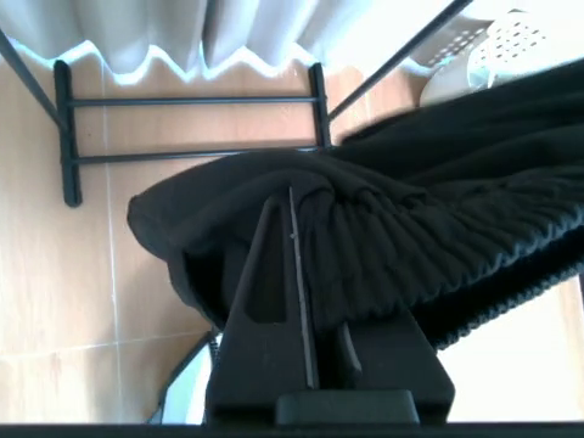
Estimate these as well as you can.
measured depth of pixel (281,57) - 119.6 centimeters
camera-to-pixel (38,286) distance - 103.3 centimeters
pixel (89,110) distance to camera - 111.3 centimeters
pixel (78,331) depth - 104.9 centimeters
straight-line distance pixel (59,198) to pixel (89,110) - 26.8 centimeters
pixel (59,198) depth estimate - 106.9 centimeters
distance between pixel (10,101) and pixel (0,102) - 2.5 centimeters
